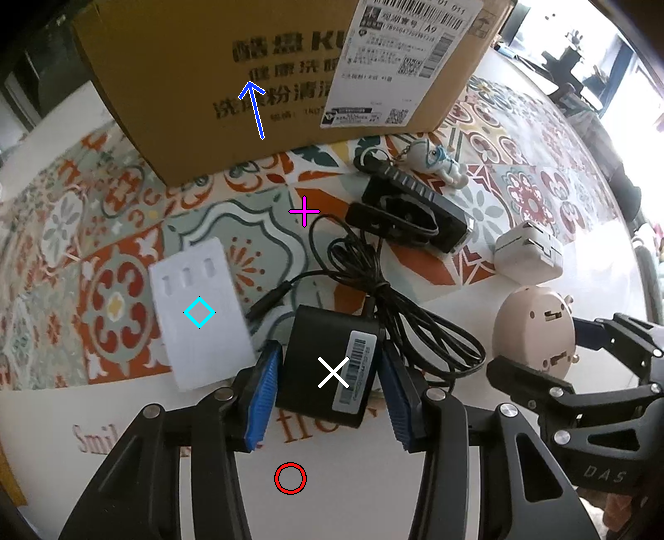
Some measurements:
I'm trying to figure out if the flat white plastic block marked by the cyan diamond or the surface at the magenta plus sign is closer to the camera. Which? the flat white plastic block marked by the cyan diamond
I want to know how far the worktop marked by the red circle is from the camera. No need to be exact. 0.12m
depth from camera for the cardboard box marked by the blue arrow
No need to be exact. 0.10m
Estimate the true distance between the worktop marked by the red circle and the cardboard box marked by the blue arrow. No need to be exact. 0.22m
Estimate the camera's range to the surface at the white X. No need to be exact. 0.10m
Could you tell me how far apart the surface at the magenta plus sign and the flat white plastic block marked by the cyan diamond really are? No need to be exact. 0.09m
